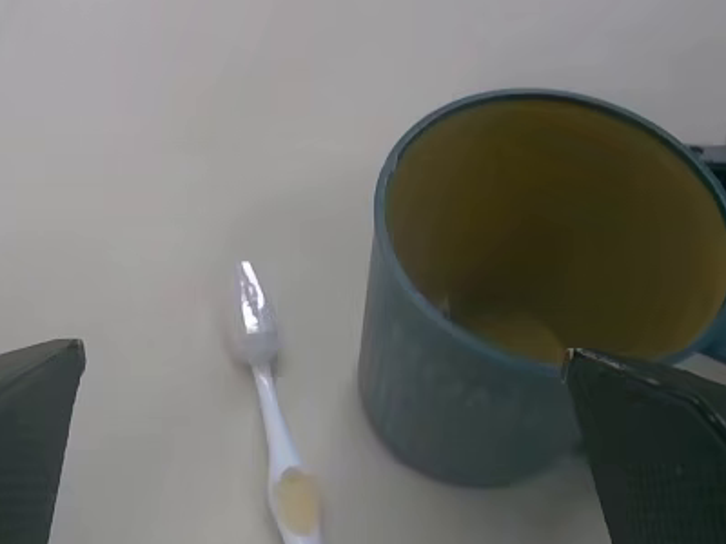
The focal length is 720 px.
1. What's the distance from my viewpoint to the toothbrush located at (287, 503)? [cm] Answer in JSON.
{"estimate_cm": 21.6}
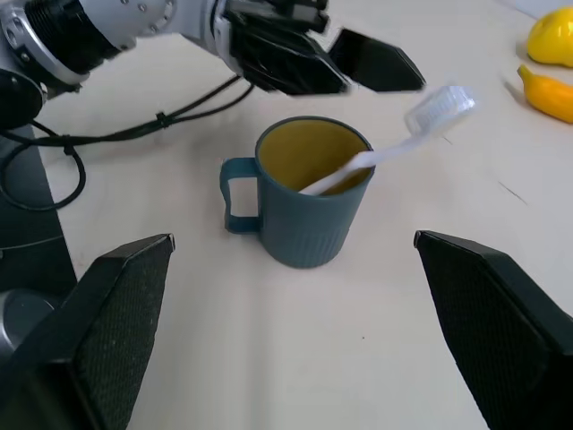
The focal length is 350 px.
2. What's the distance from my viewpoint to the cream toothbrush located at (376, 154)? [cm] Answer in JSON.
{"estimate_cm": 23.1}
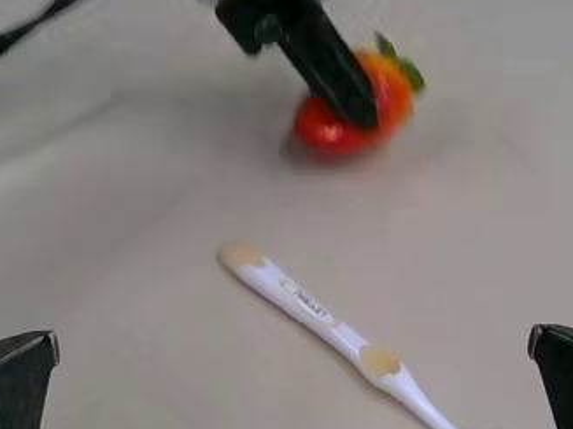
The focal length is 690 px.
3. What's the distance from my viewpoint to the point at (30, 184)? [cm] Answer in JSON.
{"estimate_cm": 36.1}
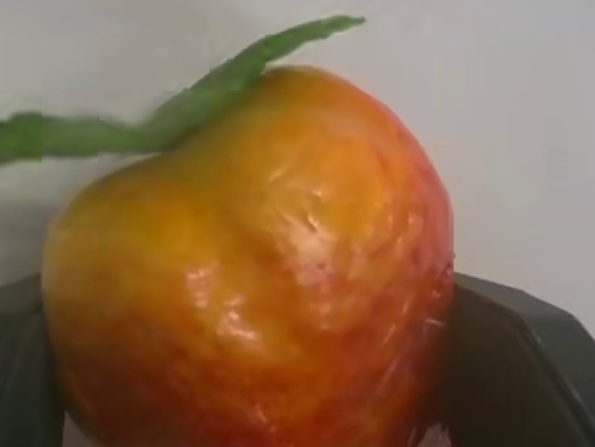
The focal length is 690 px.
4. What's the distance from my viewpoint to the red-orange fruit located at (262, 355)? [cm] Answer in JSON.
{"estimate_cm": 7.1}
